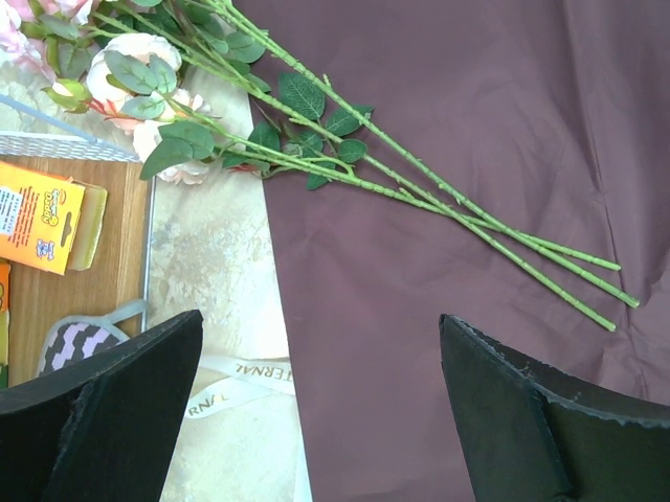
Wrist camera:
Looking at the image, is the cream ribbon seen at (242, 382) situated on the gripper's left or right? Tell me briefly. -> For alignment with the cream ribbon seen at (242, 382), the direction of travel is left.
How far away does the cream ribbon seen at (242, 382) sit from the point where this was shot in inches? Tell me briefly. -> Along the camera's viewing axis, the cream ribbon seen at (242, 382) is 14 inches out.
my fingertips and the stems seen at (419, 168), less than 20 inches apart? Answer yes or no. -> yes
